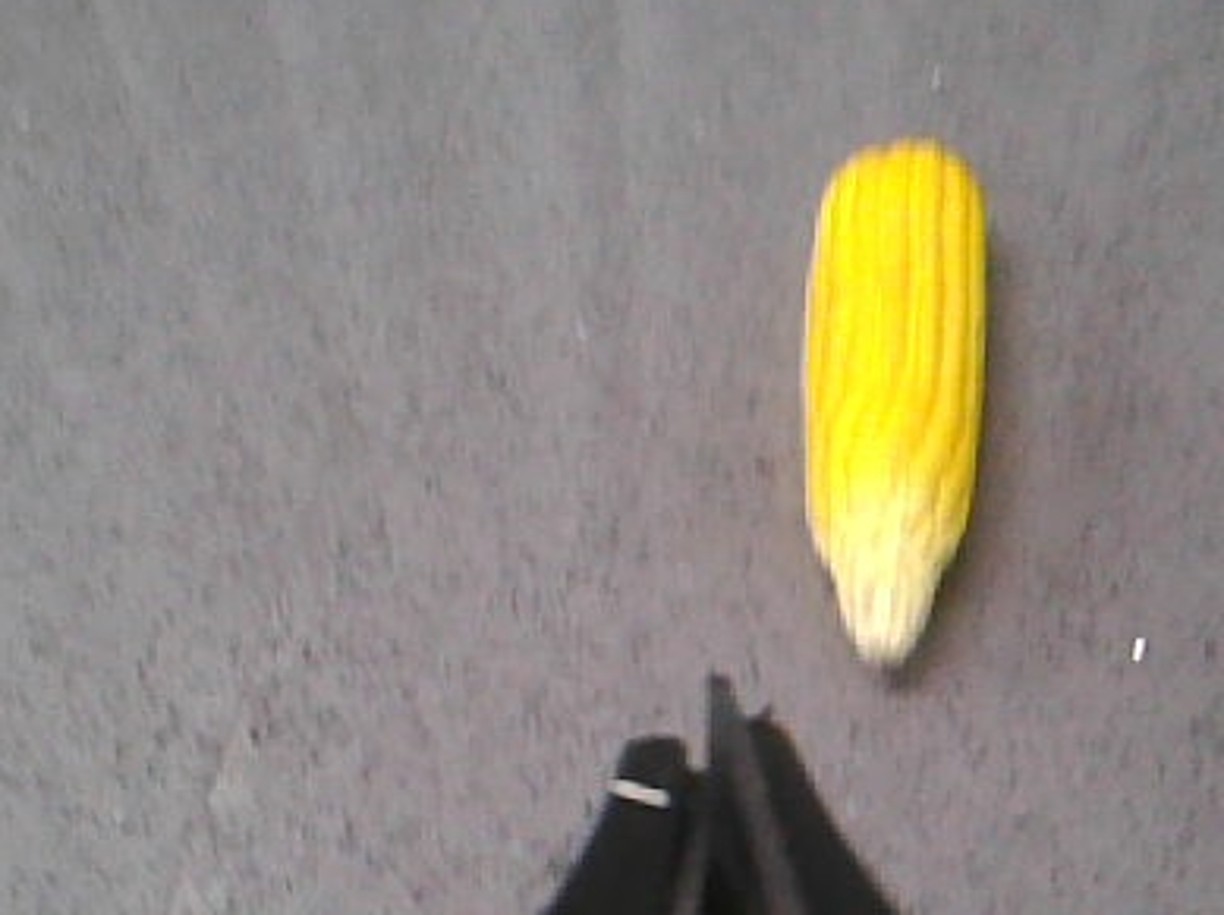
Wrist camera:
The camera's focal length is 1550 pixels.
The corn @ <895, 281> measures 5 centimetres across.
